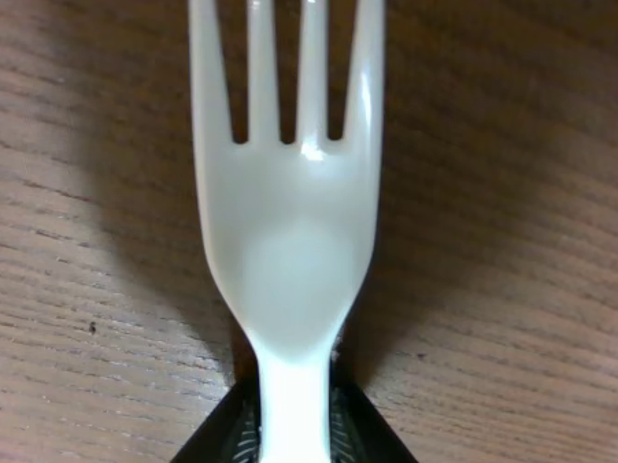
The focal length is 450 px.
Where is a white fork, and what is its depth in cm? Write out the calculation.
Location: (288, 195)
Endpoints: (204, 245), (372, 245)
Size in the image = 372 - 204 = 168 px
Physical size ≈ 2.4 cm
Depth = focal length · physical size / size in the image = 450 · 2.4 / 168 = 6.4 cm
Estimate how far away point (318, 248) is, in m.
0.064
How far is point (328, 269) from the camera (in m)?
0.065
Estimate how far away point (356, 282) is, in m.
0.067
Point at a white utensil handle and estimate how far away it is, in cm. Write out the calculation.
Location: (293, 382)
Endpoints: (261, 422), (328, 422)
Size in the image = 328 - 261 = 67 px
Physical size ≈ 1.2 cm
Depth = focal length · physical size / size in the image = 450 · 1.2 / 67 = 8.1 cm
